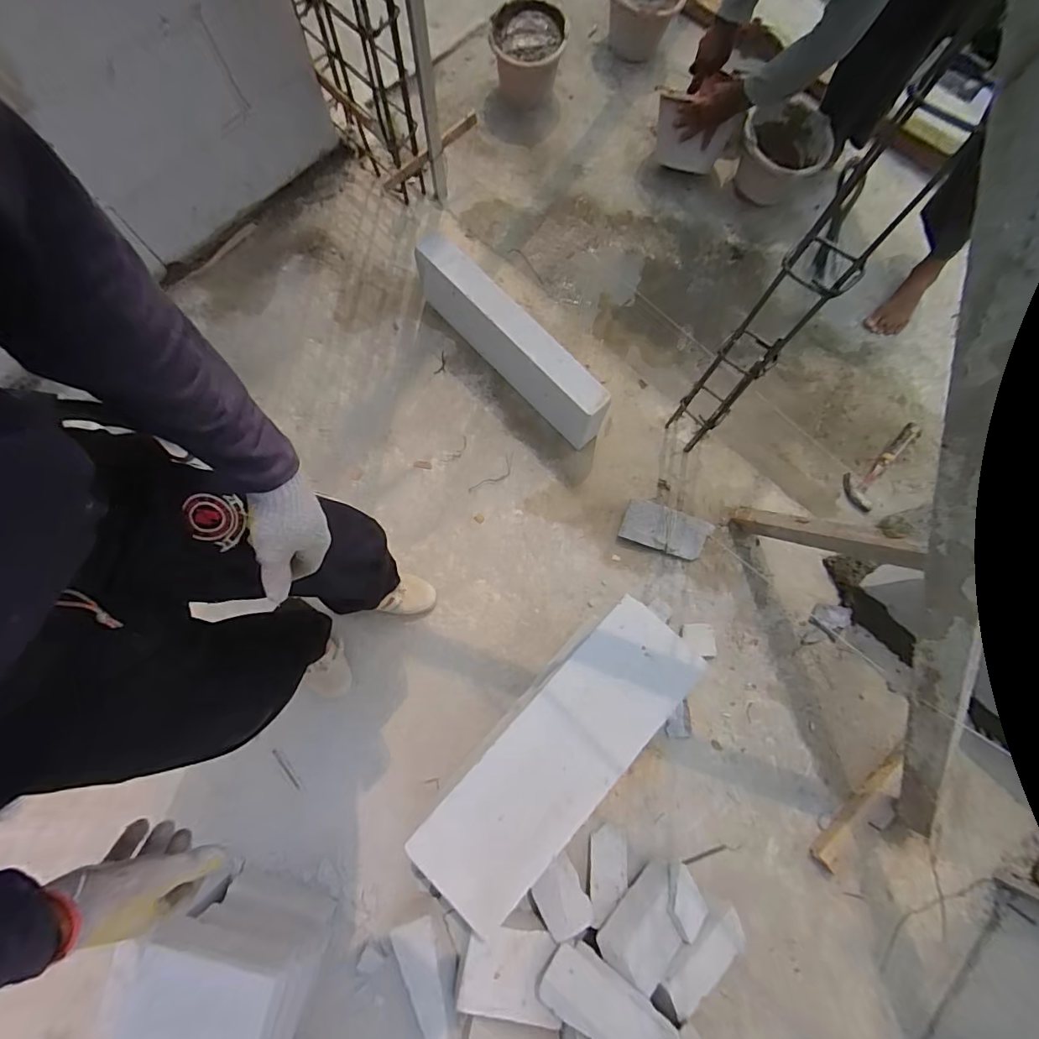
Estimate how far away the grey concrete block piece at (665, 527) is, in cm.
116.7
